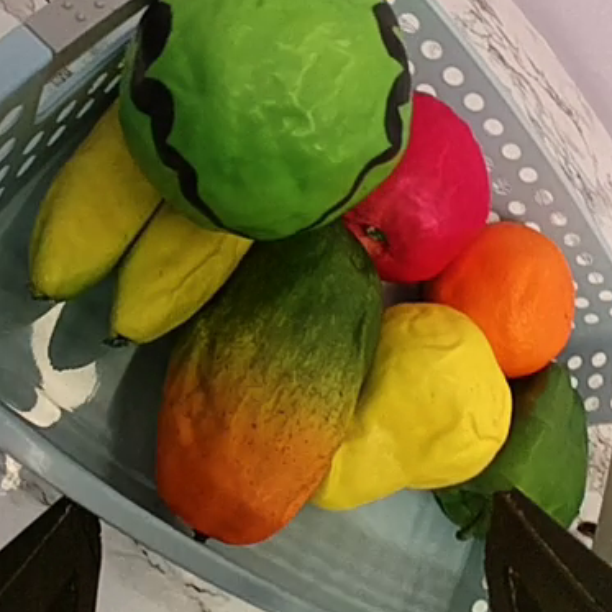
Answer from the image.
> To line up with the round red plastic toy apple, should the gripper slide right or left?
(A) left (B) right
(B)
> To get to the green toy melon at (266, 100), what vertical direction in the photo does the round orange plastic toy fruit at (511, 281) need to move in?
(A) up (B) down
(A)
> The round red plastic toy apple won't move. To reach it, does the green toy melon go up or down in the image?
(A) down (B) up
(A)
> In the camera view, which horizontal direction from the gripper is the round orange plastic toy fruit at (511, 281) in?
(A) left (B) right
(B)
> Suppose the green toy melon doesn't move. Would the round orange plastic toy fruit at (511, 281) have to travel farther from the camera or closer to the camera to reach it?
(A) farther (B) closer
(B)
